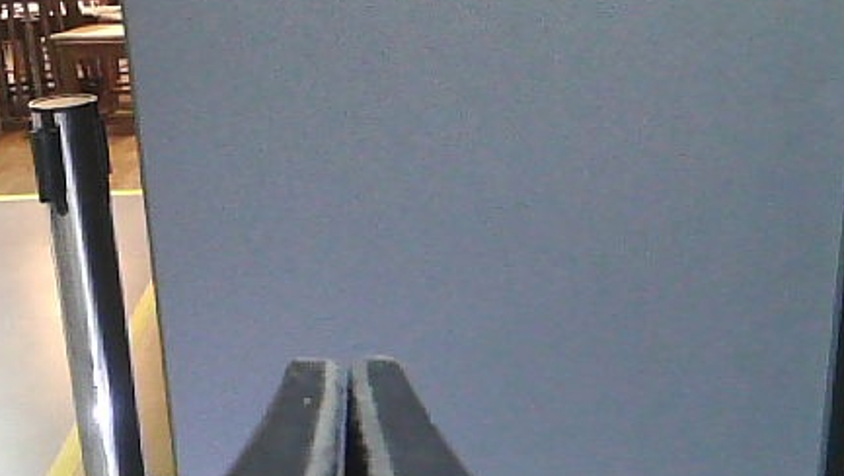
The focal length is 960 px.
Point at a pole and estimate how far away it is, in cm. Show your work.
Pixel: (67, 131)
Edges: (67, 344), (125, 335)
Apparent span = √((125 - 67)² + (344 - 335)²) = 59 px
Actual span ≈ 5.7 cm
Distance = focal length · actual span / apparent span = 960 · 5.7 / 59 = 92.7 cm
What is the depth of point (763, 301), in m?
0.536
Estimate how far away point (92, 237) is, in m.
0.916
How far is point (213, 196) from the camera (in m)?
0.517
